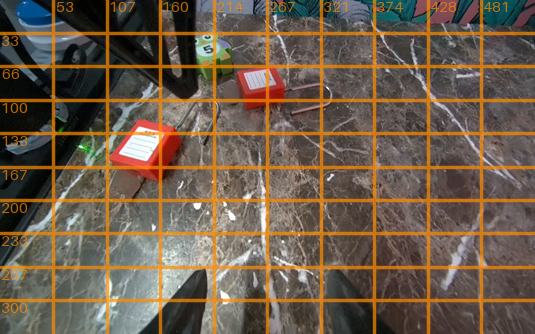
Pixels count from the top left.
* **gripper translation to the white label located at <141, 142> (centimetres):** 10.8 left, then 3.3 up, then 10.0 forward
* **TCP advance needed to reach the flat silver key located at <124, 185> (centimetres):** 8.1
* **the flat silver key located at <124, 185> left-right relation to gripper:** left
